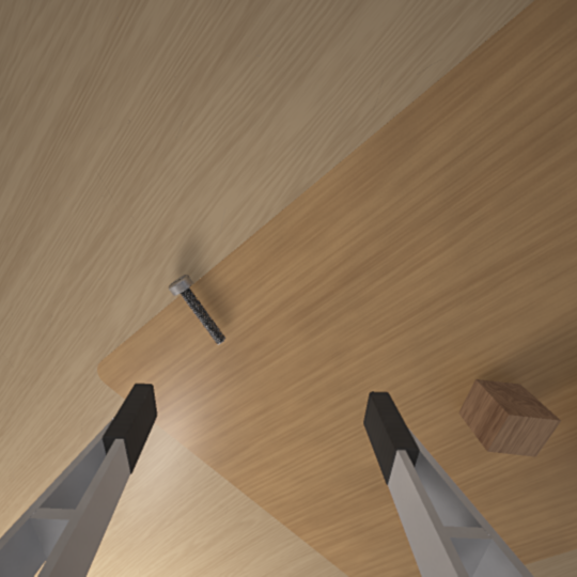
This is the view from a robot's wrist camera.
Distance from the fingertips to the block: 170 millimetres.
Right now, the bolt is 81 millimetres from the gripper tips.
